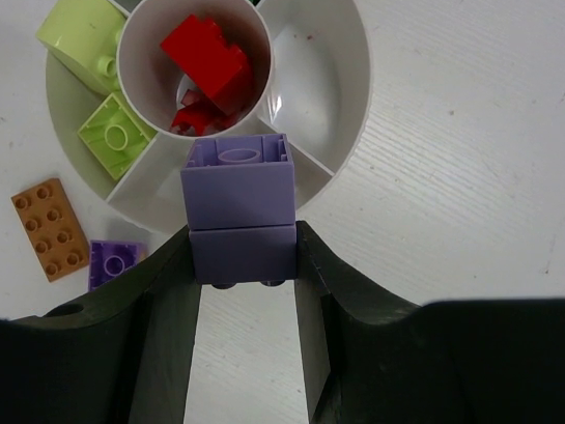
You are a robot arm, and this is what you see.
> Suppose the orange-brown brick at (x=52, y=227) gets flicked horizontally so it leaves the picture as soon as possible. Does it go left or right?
Left
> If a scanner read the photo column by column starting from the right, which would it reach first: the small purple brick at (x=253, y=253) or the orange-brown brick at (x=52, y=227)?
The small purple brick
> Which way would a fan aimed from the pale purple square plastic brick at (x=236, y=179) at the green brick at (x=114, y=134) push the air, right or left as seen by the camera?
Left
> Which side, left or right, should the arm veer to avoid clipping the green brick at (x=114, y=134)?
Right
